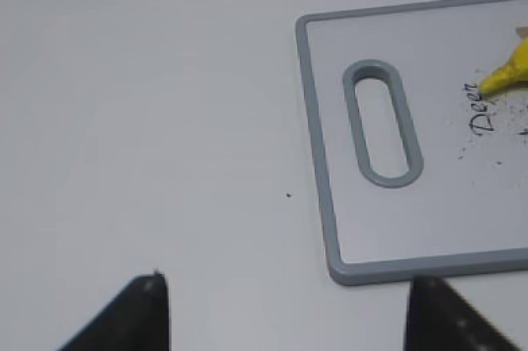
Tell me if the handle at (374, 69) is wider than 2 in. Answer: no
